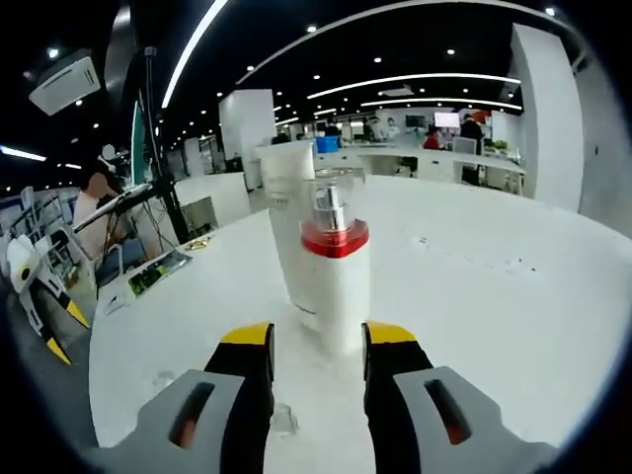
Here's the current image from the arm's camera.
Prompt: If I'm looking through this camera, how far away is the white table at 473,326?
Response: 16.5 centimetres.

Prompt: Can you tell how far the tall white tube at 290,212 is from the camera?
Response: 15.6 centimetres.

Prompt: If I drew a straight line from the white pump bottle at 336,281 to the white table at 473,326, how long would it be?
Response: 17.9 centimetres.

